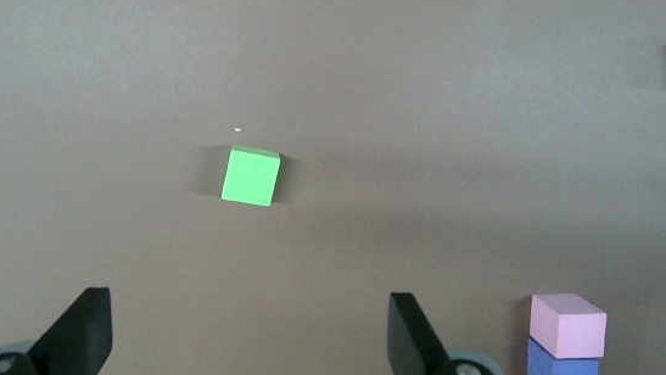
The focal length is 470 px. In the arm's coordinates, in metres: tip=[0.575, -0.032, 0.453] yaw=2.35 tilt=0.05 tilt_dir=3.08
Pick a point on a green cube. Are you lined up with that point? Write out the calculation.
Green cube: pixel (253, 168)
Spot straight below the gripper: (259, 172)
Error right in the image ≈ -0.007 m
Error up in the image ≈ 0.004 m
Image right, in the arm's axes = (cos(yaw), sin(yaw)) = (cos(2.35), sin(2.35)) = (-0.703, 0.711)
Image up, in the arm's axes = (-sin(yaw), cos(yaw)) = (-0.711, -0.703)
Move = error right × image right + error up × image up = -0.007 × (-0.703, 0.711) + 0.004 × (-0.711, -0.703) = (0.002, -0.008) m
Goal = tip + move = (0.575, -0.032) + (0.002, -0.008) = (0.577, -0.040) m
Length of the move = √(0.002² + (-0.008)²) = 0.008 m
Lined up (within 0.02 m)? 0.008 < 0.02, so yes
